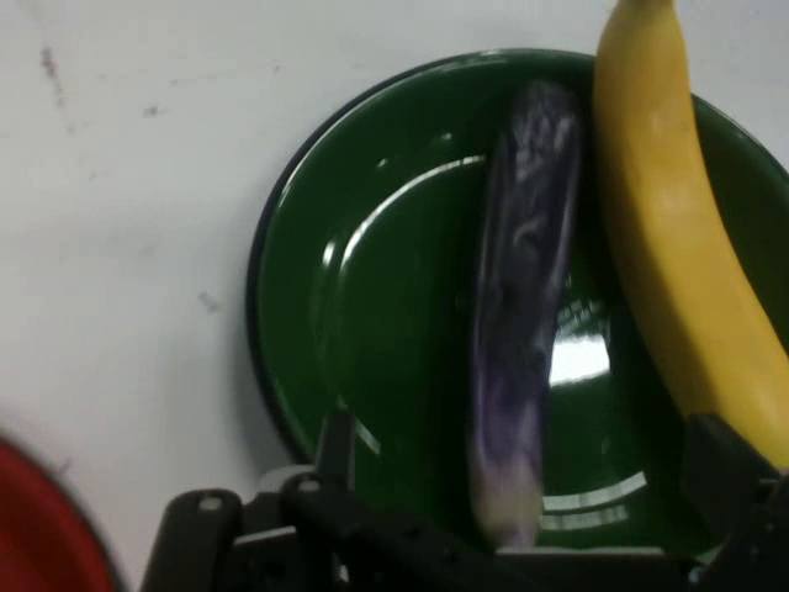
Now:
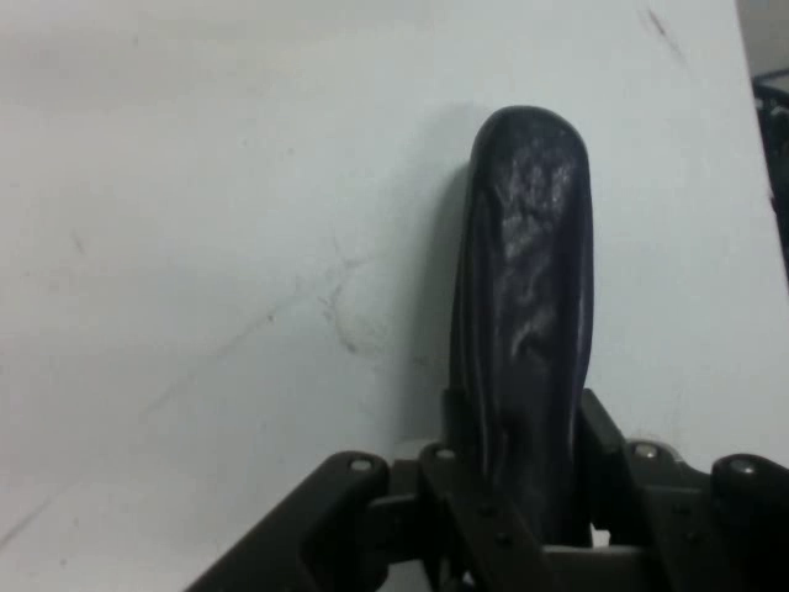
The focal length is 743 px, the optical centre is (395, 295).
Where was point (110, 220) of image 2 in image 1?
out of view
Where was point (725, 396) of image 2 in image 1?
out of view
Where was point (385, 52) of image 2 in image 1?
out of view
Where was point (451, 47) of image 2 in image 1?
out of view
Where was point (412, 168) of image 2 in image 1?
out of view
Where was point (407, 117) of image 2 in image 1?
out of view
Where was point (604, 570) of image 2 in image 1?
on the gripper
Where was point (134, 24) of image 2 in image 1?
out of view
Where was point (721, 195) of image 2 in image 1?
out of view
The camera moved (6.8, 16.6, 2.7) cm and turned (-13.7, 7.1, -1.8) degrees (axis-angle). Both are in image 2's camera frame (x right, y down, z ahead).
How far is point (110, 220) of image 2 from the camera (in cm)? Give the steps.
In image 1: out of view, so can't triangulate
Depth by eye ≈ 22.3 cm
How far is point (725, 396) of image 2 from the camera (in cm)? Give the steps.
In image 1: out of view, so can't triangulate
Depth by eye ≈ 23.5 cm
